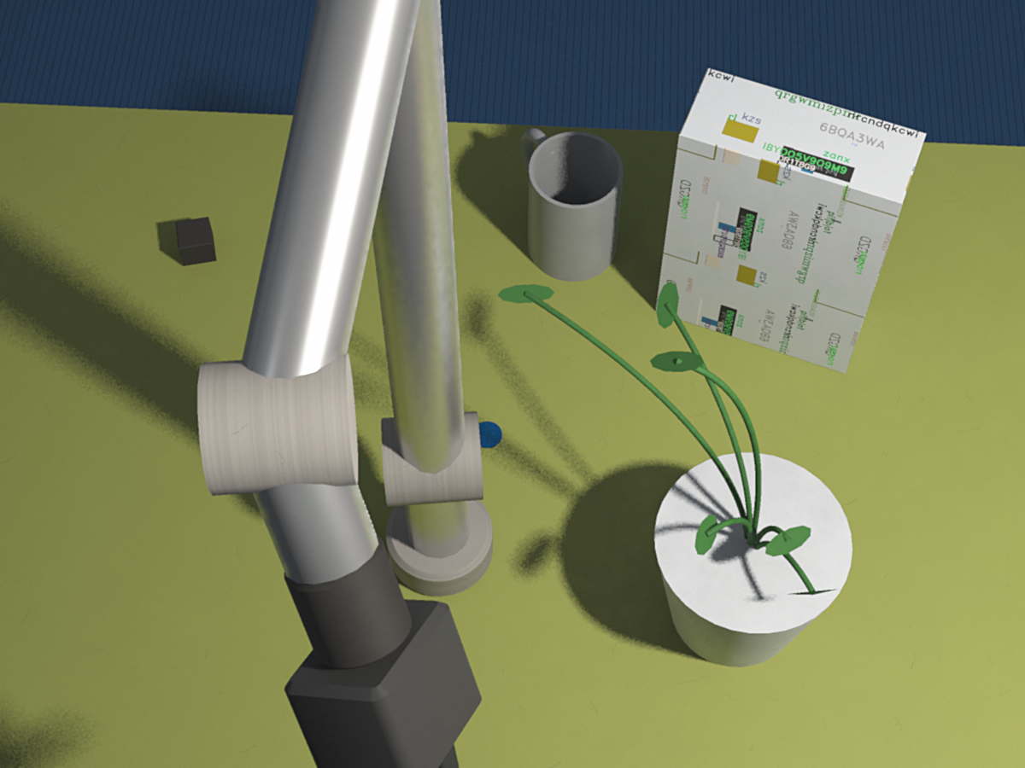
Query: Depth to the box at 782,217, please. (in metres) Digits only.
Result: 1.21
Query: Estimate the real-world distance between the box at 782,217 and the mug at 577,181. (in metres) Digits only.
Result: 0.23
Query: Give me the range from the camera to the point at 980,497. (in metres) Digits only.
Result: 1.30
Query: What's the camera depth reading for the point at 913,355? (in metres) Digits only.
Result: 1.35
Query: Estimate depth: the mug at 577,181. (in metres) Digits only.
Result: 1.38
